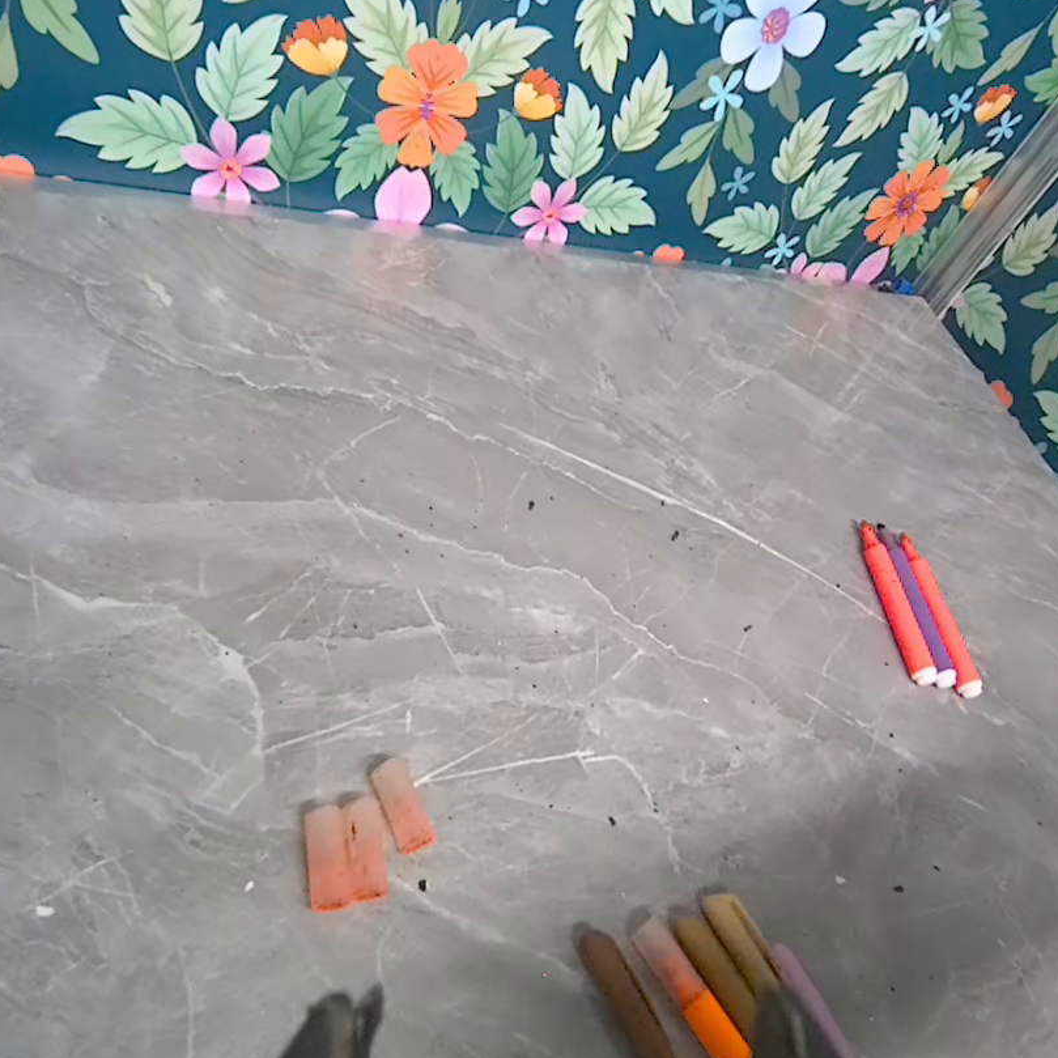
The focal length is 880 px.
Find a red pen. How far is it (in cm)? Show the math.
Position in the image: (880, 559)
Opposite edges: (863, 523), (925, 682)
Span in pixels = sqrt((925 - 863)^2 + (682 - 523)^2) = 171 px
Real span: about 11.4 cm
Depth = focal length * real span / span in pixels = 880 * 11.4 / 171 = 58.7 cm
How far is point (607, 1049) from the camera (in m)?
0.362
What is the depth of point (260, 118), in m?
0.561
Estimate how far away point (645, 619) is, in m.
0.504
